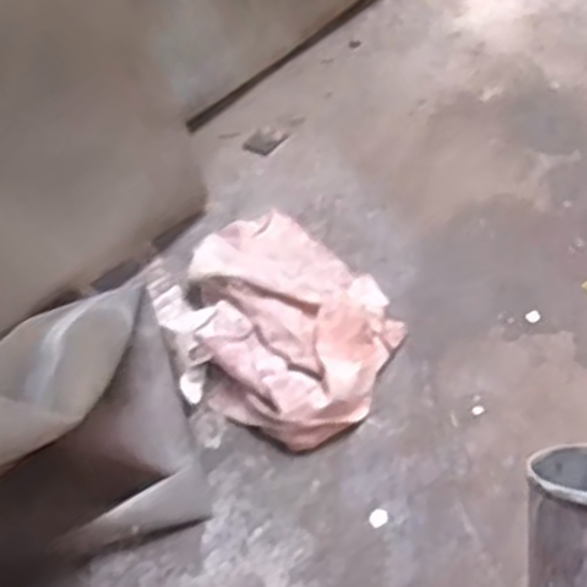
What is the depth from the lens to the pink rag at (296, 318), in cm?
91.5
